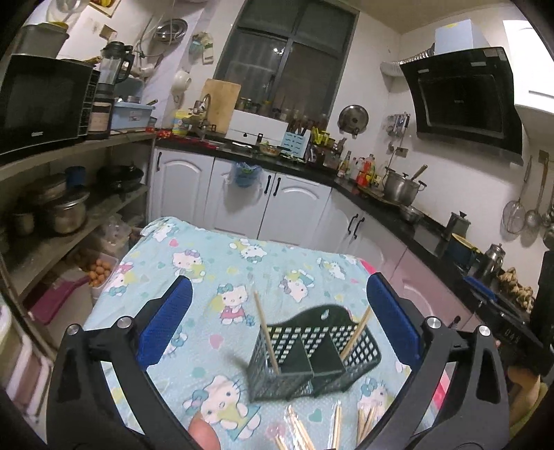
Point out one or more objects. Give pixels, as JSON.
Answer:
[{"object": "basket", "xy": [313, 360]}]

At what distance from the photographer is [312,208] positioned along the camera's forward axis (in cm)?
149.3

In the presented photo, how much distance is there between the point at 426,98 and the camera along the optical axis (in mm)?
996

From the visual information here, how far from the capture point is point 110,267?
844mm

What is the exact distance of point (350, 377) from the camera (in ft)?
0.820

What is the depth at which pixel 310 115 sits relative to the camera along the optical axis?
1824 mm

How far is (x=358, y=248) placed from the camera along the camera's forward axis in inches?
40.92

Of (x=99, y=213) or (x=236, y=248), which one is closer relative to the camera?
(x=236, y=248)

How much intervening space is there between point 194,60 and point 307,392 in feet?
7.106

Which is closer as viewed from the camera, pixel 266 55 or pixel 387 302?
pixel 387 302

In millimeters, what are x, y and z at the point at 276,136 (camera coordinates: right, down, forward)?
(1, -738, 1784)

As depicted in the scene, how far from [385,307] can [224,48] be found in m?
2.119

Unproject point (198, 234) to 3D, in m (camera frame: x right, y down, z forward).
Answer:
(-0.238, 0.043, 0.621)

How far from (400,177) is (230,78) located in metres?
1.684

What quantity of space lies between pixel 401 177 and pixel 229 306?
3.802 ft

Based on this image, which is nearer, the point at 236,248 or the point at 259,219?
the point at 236,248

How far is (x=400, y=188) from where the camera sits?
1098 millimetres

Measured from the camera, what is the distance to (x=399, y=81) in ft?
5.016
